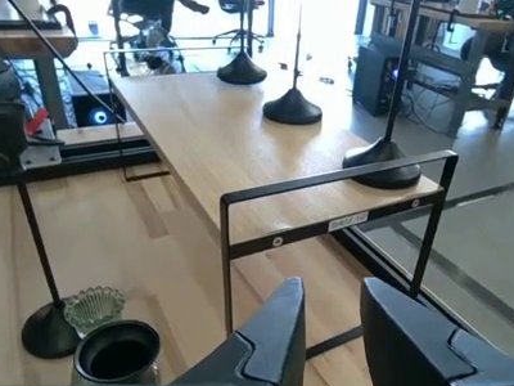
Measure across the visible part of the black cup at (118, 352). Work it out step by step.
True span ≈ 3.1 cm
Edge pixels: (75, 352), (157, 352)
Apparent span = 157 - 75 = 82 px
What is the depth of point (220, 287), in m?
0.446
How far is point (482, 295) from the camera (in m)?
1.769
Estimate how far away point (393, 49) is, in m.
3.347
